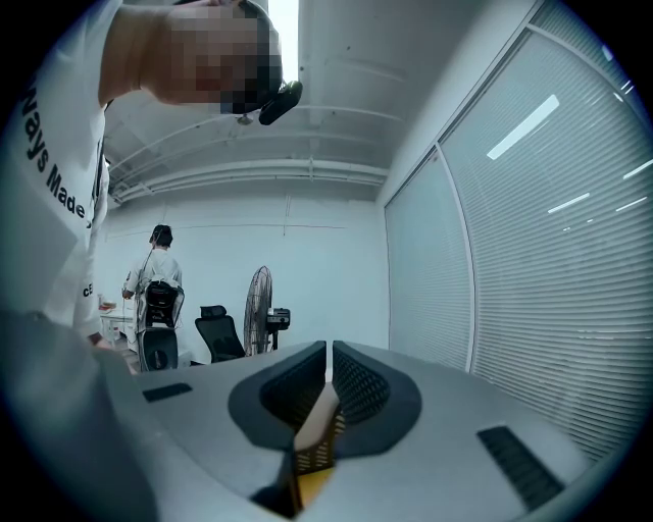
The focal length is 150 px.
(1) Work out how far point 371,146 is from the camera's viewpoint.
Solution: Roughly 7.3ft.
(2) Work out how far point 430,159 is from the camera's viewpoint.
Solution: Roughly 3.6ft.
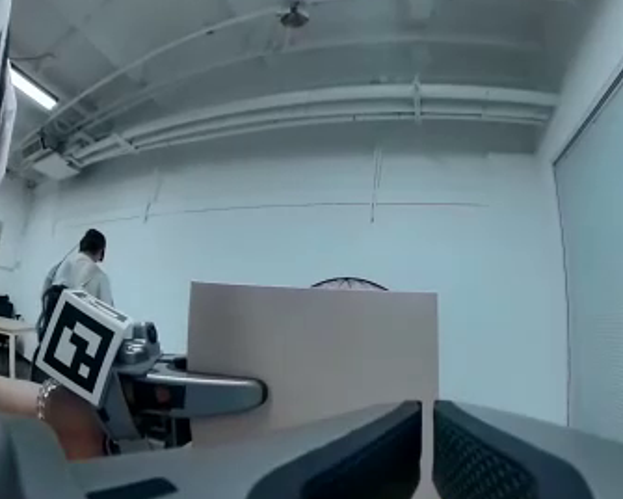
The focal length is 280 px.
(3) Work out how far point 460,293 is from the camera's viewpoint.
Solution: Roughly 5.9ft.
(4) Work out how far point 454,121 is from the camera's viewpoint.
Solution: Roughly 7.3ft.
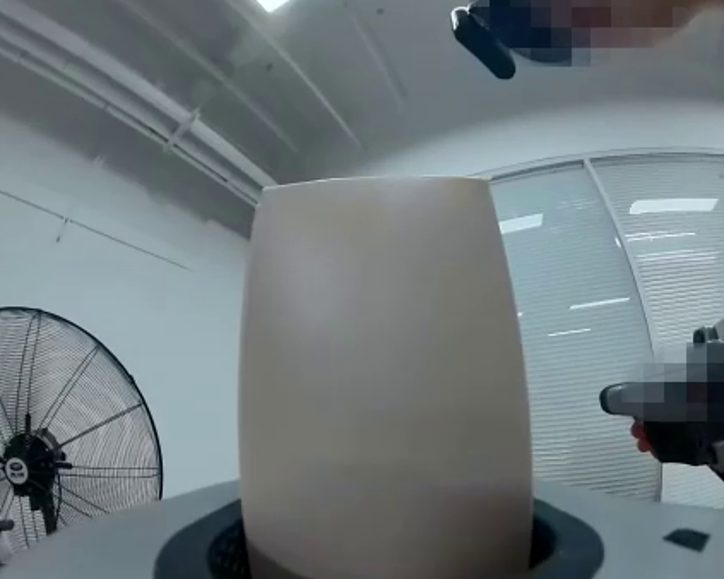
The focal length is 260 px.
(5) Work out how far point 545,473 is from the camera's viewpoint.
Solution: Roughly 2.4ft.
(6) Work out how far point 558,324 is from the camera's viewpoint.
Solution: Roughly 3.1ft.
